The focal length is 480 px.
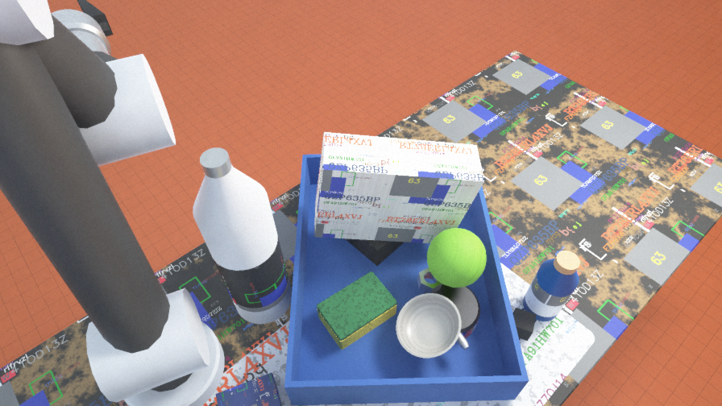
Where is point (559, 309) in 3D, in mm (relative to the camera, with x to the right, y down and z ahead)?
(288, 155, 691)

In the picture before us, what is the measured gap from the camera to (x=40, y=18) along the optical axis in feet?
1.222

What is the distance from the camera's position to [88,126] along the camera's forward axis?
0.474m

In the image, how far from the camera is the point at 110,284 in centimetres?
48.7

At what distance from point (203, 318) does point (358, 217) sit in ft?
0.932

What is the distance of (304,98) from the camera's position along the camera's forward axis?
6.534 ft

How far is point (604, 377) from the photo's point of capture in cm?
125.5

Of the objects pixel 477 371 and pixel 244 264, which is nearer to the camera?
pixel 244 264

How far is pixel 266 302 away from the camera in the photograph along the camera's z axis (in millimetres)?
672

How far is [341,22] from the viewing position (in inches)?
93.00

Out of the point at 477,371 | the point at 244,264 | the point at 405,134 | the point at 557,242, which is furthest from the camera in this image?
the point at 405,134

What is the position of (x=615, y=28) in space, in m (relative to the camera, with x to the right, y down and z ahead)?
(1.224, -0.840, 2.299)

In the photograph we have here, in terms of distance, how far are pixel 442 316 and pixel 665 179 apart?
0.544 metres

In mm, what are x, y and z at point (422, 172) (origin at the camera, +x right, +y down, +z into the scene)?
(80, -39, 616)

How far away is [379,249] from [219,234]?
0.920ft

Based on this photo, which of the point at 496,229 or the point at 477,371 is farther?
the point at 496,229

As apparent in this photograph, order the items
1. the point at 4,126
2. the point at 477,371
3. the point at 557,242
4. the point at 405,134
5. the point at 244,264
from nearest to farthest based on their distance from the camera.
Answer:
the point at 4,126, the point at 244,264, the point at 477,371, the point at 557,242, the point at 405,134

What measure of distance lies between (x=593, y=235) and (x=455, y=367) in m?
0.347

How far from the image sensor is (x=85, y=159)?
1.440ft

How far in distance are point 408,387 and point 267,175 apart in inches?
48.77

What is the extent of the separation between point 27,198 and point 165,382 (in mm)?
285

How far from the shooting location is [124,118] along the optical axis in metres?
0.484

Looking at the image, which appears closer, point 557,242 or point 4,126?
point 4,126
